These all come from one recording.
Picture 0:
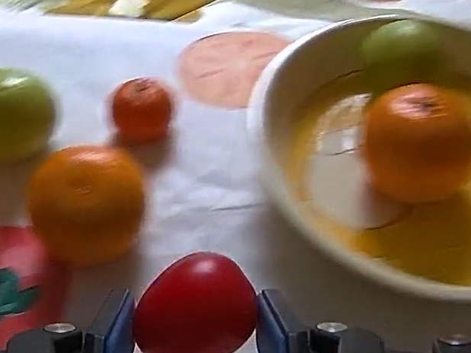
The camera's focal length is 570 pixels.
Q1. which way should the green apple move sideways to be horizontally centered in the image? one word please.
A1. right

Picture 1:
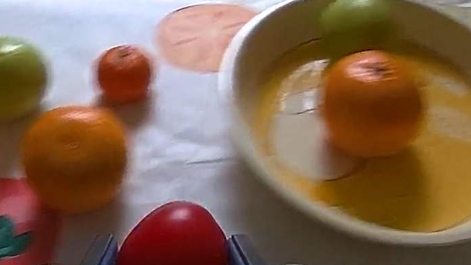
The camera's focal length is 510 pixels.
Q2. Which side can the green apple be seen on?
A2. left

